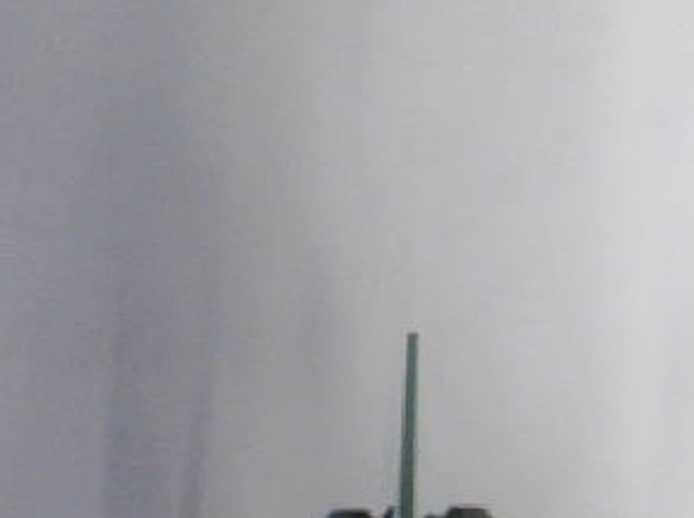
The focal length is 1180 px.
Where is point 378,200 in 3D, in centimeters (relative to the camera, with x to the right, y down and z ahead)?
(0.8, -1.4, 28.4)

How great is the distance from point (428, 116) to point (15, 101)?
101 mm

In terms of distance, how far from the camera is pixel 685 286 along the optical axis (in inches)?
10.68

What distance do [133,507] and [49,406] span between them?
32 mm

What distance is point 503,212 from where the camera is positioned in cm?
27.9

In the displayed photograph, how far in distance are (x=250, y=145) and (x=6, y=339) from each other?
7.6 centimetres

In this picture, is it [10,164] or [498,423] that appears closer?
[498,423]

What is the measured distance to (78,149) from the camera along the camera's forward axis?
0.295m

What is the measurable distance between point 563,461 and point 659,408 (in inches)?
0.99

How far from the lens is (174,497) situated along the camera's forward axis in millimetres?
280

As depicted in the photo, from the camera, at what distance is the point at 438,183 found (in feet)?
0.926

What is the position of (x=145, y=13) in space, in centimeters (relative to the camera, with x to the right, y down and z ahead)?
(-4.9, -6.0, 29.7)

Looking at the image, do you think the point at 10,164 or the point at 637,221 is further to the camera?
the point at 10,164

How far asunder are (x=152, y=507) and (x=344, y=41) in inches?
4.75

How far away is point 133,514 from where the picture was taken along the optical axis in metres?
0.281

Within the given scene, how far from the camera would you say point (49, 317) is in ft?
0.951

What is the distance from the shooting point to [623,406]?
270 millimetres

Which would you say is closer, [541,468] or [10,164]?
[541,468]

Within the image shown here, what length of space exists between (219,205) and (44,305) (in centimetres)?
4.9

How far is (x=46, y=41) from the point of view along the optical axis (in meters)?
0.299

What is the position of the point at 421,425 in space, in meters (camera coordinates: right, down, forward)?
(0.017, 0.039, 0.275)
